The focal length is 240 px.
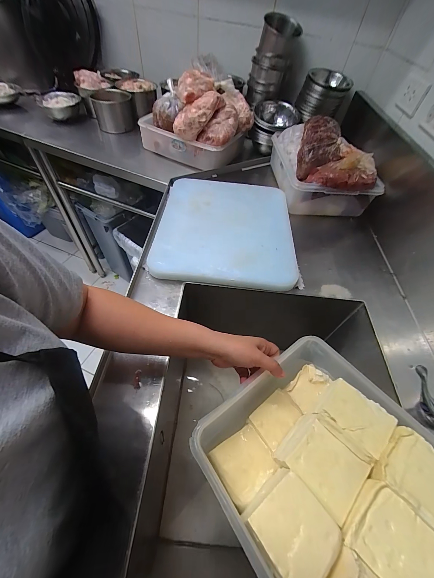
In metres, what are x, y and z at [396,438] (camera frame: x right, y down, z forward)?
(0.231, 0.192, 0.304)

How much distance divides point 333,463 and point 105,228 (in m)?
1.252

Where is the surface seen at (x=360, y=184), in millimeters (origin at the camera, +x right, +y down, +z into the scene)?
(373, -272, 612)

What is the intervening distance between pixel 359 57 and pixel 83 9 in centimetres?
127.1

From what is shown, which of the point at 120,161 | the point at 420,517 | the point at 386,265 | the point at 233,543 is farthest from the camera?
the point at 120,161

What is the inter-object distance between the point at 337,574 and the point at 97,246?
1.623m

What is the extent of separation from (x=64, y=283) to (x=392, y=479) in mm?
433

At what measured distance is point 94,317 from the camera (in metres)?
0.311

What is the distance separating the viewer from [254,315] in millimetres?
643

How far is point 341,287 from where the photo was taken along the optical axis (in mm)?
556

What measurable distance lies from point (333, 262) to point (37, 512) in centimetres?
66.2

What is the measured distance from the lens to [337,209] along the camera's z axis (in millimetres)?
705

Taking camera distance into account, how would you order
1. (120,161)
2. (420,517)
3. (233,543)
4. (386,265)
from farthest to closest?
1. (120,161)
2. (386,265)
3. (233,543)
4. (420,517)

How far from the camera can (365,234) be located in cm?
70.0

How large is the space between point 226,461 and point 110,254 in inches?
56.29

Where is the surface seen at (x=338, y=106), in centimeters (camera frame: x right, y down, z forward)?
(45.6, -68.5, 88.7)

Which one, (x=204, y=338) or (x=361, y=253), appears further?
(x=361, y=253)

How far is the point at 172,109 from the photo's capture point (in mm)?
865

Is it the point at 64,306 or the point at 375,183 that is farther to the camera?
the point at 375,183

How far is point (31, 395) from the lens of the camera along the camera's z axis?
16.8 cm

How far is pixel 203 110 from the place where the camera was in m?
0.738

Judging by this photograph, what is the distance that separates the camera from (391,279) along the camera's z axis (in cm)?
58.7

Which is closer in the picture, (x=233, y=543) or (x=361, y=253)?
(x=233, y=543)
